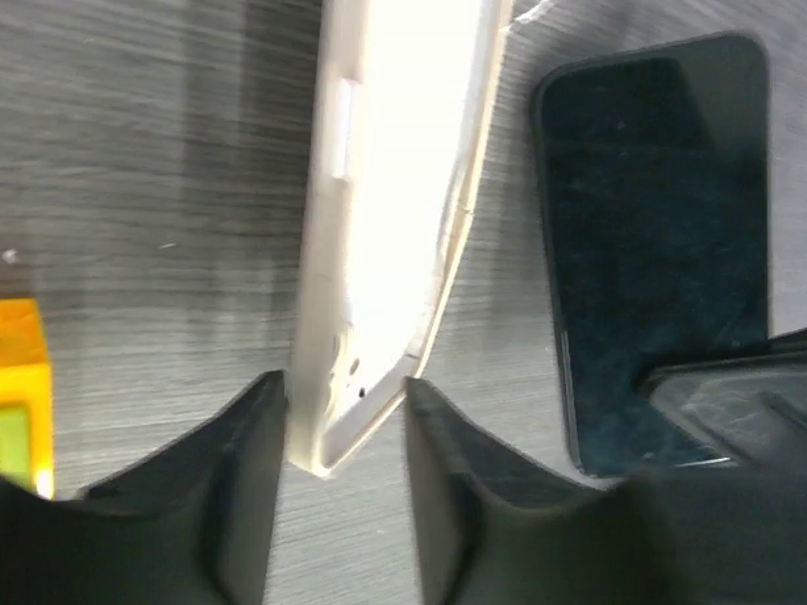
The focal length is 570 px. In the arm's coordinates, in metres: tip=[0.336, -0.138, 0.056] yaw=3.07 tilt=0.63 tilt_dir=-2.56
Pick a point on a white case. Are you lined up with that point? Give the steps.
White case: pixel (412, 51)
Going straight down, the gripper lands at: (340, 387)
Gap right in the image ≈ 0.025 m
Gap up in the image ≈ 0.079 m
Image right, in the arm's axes = (cos(yaw), sin(yaw)) = (cos(3.07), sin(3.07)) = (-0.997, 0.072)
Image up, in the arm's axes = (-sin(yaw), cos(yaw)) = (-0.072, -0.997)
Move = gap right × image right + gap up × image up = 0.025 × (-0.997, 0.072) + 0.079 × (-0.072, -0.997) = (-0.031, -0.077) m
Goal = tip + move = (0.336, -0.138) + (-0.031, -0.077) = (0.305, -0.215) m
Distance to move = √((-0.031)² + (-0.077)²) = 0.083 m
Lined up (within 0.02 m)? 0.083 ≥ 0.02, so no
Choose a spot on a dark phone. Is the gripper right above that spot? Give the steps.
Dark phone: pixel (649, 117)
Going straight down, the gripper lands at: (340, 387)
Gap right in the image ≈ 0.116 m
Gap up in the image ≈ 0.058 m
Image right, in the arm's axes = (cos(yaw), sin(yaw)) = (cos(3.07), sin(3.07)) = (-0.997, 0.072)
Image up, in the arm's axes = (-sin(yaw), cos(yaw)) = (-0.072, -0.997)
Move = gap right × image right + gap up × image up = 0.116 × (-0.997, 0.072) + 0.058 × (-0.072, -0.997) = (-0.120, -0.049) m
Goal = tip + move = (0.336, -0.138) + (-0.120, -0.049) = (0.216, -0.187) m
Distance to move = √((-0.120)² + (-0.049)²) = 0.130 m
Lined up (within 0.02 m)? 0.130 ≥ 0.02, so no
